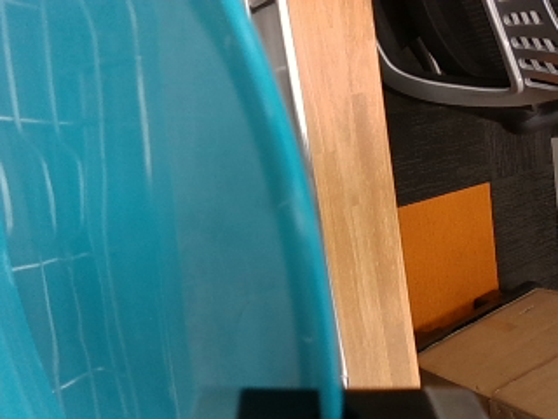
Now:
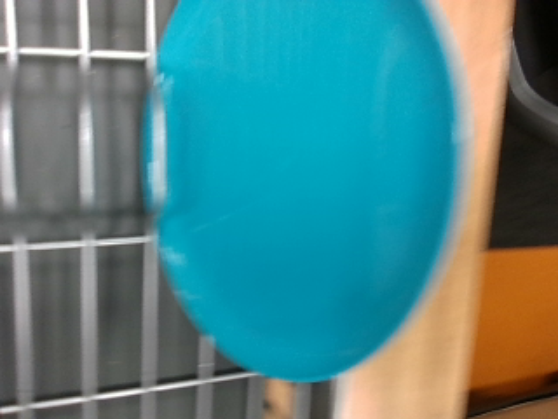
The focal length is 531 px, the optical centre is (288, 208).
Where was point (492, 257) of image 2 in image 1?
[407, 209]
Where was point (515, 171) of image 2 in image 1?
[409, 130]
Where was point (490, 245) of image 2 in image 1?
[403, 198]
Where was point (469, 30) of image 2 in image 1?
[355, 19]
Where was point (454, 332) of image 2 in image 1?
[395, 259]
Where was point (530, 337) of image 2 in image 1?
[454, 271]
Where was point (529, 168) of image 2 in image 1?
[420, 124]
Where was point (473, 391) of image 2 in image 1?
[417, 331]
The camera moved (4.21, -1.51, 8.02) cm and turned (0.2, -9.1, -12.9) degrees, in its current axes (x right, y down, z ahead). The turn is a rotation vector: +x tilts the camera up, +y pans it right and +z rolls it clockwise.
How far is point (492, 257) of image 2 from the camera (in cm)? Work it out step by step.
In image 1: (407, 209)
Lens distortion: small
With the camera's turn undone = (407, 209) rotated by (-0.2, 9.1, 12.9) degrees = (495, 249)
Disparity in y = 249 - 257 = -8 px, too small to triangulate
Estimated depth ~ 137.2 cm
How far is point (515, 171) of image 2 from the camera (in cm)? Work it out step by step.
In image 1: (409, 130)
Lens distortion: small
With the camera's turn undone = (409, 130) rotated by (-0.2, 9.1, 12.9) degrees = (516, 168)
Disparity in y = 168 - 171 = -3 px, too small to triangulate
Estimated depth ~ 135.2 cm
